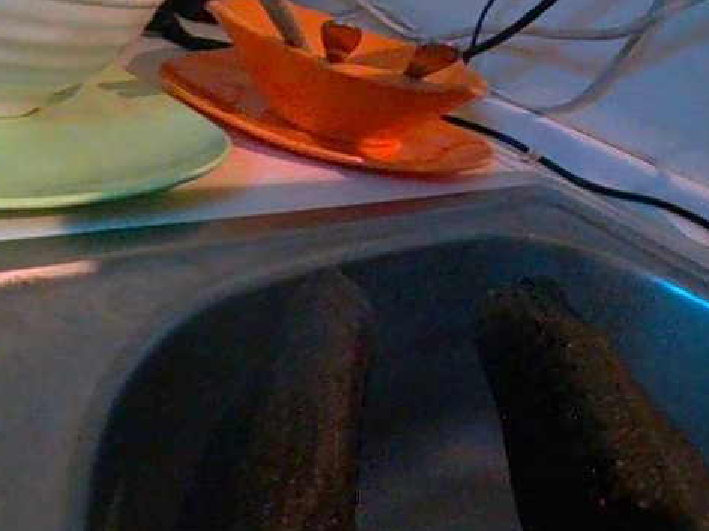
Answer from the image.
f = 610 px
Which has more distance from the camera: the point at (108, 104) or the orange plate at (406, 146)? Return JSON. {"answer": "orange plate at (406, 146)"}
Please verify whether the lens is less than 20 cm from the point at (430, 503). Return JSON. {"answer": false}
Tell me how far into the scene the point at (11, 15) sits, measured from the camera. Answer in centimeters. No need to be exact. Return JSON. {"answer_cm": 21}
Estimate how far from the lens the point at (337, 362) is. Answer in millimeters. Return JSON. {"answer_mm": 75}
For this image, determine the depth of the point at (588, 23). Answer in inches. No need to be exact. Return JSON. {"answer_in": 18}
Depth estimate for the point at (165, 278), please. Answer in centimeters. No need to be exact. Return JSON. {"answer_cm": 20}
